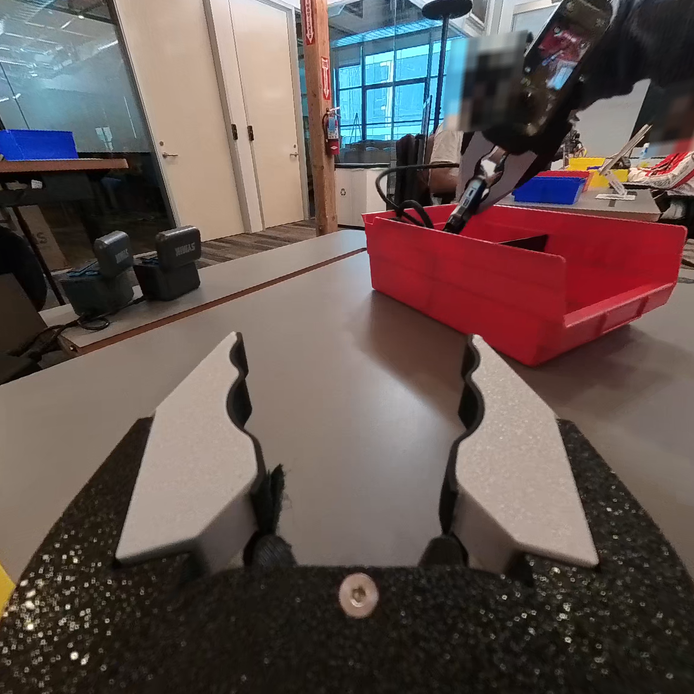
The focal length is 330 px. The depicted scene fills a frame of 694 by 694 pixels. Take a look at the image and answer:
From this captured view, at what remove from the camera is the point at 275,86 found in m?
4.41

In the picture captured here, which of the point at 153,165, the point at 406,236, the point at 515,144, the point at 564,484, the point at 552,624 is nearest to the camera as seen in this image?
the point at 552,624

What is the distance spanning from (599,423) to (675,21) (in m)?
0.34

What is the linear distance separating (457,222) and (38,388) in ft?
1.49

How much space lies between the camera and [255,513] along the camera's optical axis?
70mm

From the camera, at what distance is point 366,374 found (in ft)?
0.99

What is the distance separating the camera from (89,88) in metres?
3.03

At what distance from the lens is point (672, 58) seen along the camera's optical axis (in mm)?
298

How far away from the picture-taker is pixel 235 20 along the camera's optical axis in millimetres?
3815

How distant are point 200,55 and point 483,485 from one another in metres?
4.92

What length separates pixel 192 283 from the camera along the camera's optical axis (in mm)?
501

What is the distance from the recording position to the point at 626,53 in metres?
0.31

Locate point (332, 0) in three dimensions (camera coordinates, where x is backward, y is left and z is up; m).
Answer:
(-4.149, 0.153, 4.043)

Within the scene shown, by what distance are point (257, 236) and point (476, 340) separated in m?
4.70

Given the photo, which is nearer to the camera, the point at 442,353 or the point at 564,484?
the point at 564,484

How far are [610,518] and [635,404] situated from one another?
26.3 cm

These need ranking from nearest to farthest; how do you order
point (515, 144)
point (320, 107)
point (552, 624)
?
point (552, 624), point (515, 144), point (320, 107)

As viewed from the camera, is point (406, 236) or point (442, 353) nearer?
point (442, 353)

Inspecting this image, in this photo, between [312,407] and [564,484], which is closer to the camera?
[564,484]

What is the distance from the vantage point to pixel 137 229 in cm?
363.1

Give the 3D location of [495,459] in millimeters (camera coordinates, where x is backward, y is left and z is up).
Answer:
(-74, -34, -26)

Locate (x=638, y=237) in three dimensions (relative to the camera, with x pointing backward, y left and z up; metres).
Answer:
(-0.363, -0.320, 0.118)

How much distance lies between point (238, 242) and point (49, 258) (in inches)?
69.33
